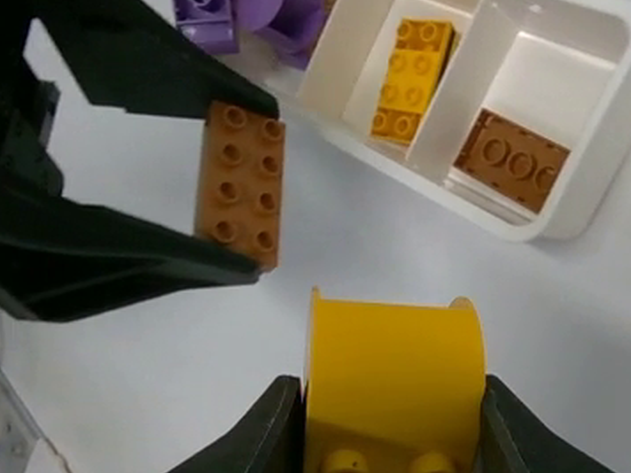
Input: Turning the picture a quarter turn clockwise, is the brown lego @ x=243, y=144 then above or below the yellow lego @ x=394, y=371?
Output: above
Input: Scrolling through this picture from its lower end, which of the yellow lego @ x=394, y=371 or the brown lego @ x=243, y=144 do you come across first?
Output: the yellow lego
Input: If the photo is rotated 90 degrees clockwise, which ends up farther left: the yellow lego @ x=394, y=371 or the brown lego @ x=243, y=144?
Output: the yellow lego
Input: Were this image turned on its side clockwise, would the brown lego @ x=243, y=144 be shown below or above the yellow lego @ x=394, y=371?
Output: above
